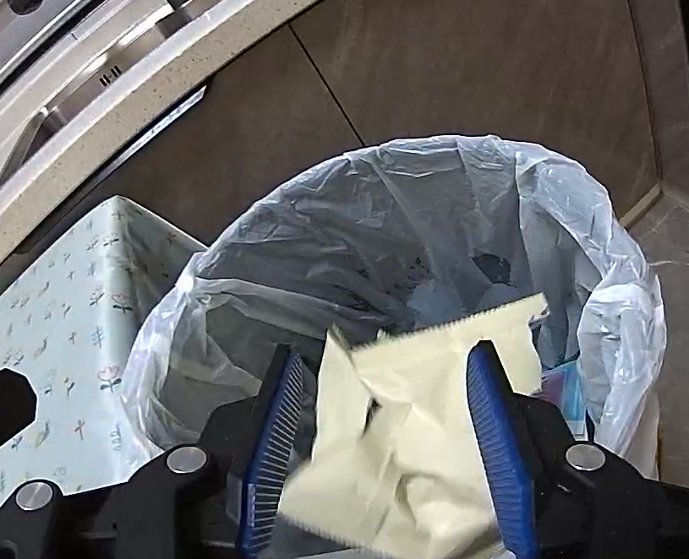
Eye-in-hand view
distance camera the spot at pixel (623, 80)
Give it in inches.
29.5 in
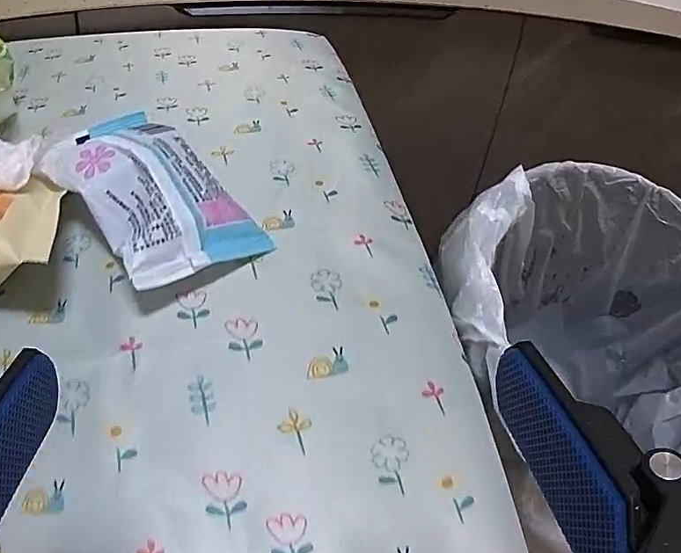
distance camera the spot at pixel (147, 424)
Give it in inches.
8.4 in
